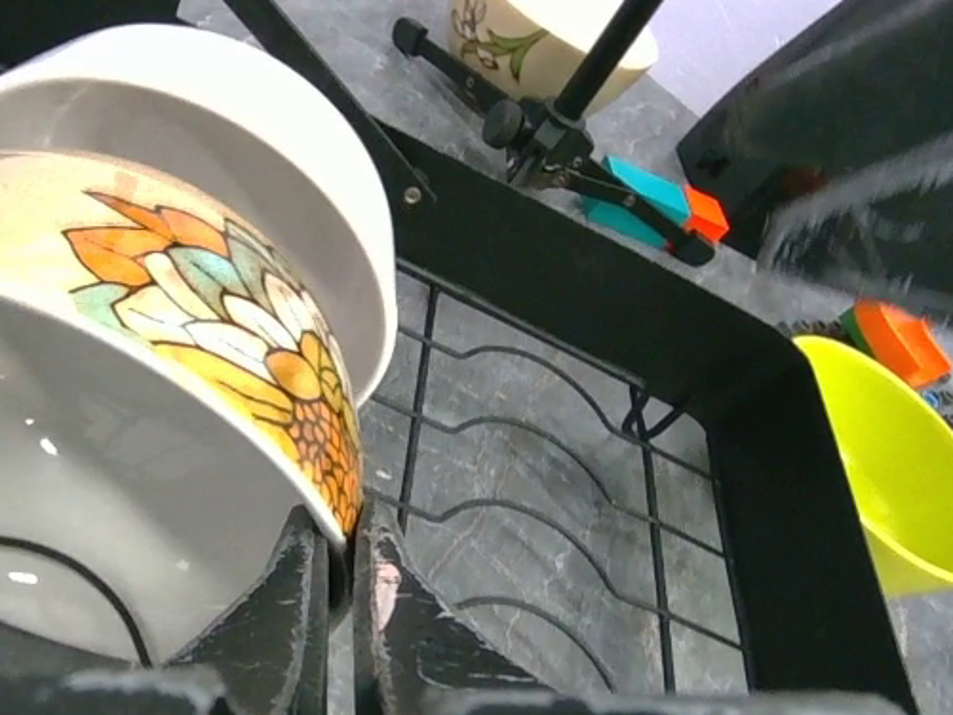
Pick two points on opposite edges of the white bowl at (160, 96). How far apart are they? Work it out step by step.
Physical size ~ 8.2 cm
Opposite edges: (23, 64), (394, 272)
Size in pixels = sqrt((394 - 23)**2 + (272 - 64)**2) = 425 px
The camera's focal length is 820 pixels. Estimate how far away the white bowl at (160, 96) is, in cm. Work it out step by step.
Distance from the camera = focal length * physical size / size in pixels = 820 * 8.2 / 425 = 15.8 cm
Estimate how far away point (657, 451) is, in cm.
32.7
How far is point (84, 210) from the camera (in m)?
0.112
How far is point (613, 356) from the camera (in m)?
0.351
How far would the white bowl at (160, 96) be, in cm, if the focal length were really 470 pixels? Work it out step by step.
Distance from the camera = focal length * physical size / size in pixels = 470 * 8.2 / 425 = 9.1 cm
